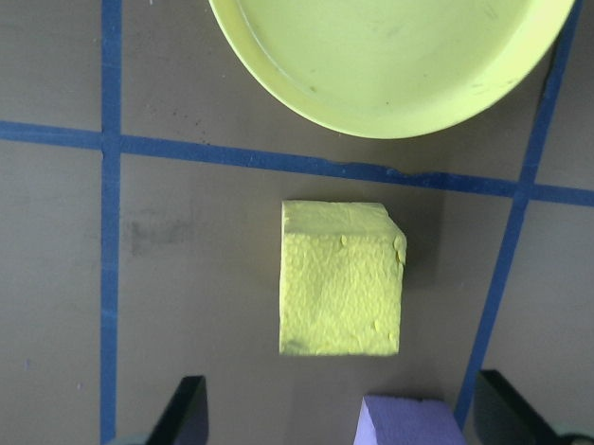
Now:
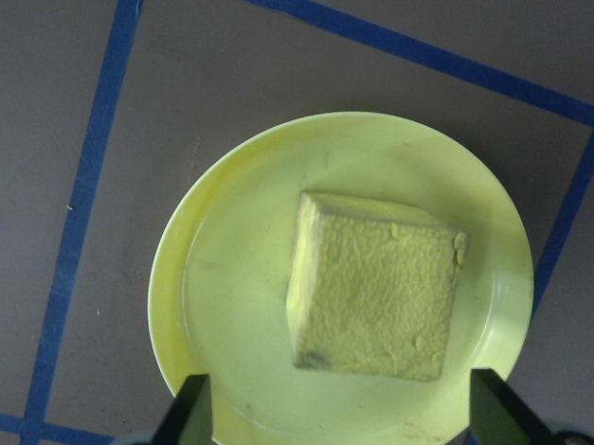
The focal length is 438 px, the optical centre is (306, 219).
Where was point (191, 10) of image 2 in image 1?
out of view
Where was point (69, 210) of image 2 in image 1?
out of view
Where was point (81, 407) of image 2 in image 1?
[153, 114]
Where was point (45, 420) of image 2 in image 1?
[122, 133]
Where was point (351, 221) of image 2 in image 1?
moved
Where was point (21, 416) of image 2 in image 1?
[98, 131]
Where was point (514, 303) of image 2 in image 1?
out of view
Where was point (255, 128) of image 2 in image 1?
out of view
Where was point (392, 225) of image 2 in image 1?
moved
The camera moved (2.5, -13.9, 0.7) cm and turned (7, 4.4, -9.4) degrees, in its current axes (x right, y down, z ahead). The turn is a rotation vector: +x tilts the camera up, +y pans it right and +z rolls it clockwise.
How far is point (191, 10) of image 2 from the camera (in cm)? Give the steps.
In image 1: out of view, so can't triangulate
Depth ≈ 19.2 cm
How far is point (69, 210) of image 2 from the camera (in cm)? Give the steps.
In image 1: out of view, so can't triangulate
Depth ≈ 20.5 cm
